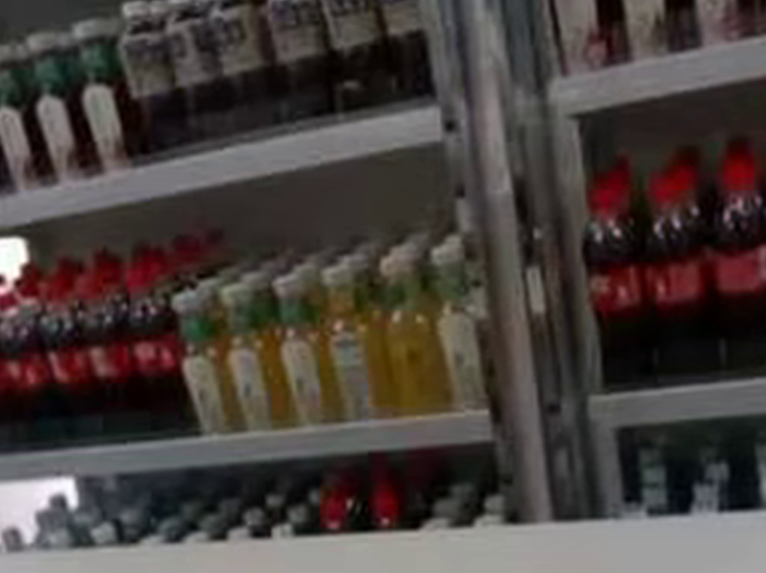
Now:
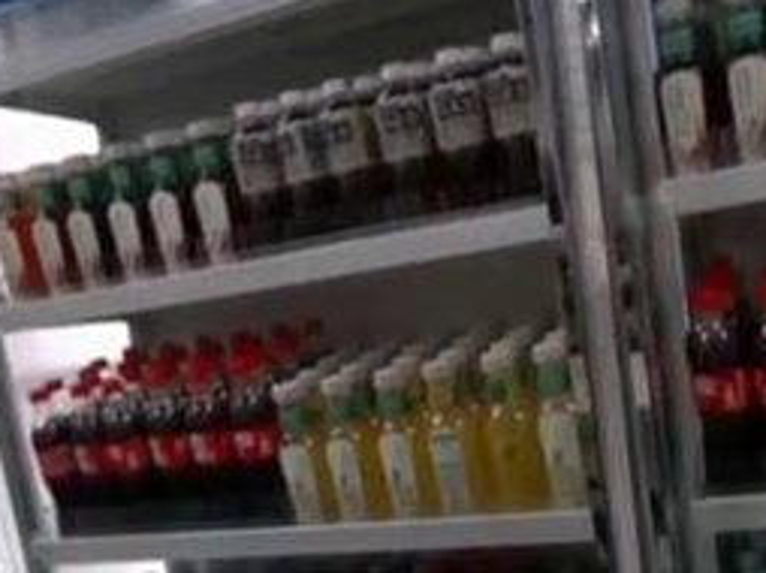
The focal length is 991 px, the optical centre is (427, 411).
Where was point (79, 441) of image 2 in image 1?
out of view
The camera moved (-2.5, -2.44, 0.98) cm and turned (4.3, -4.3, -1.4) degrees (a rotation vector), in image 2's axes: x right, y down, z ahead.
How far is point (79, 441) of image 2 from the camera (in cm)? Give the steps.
Same point in image 1: out of view, so can't triangulate
Depth ≈ 135.3 cm
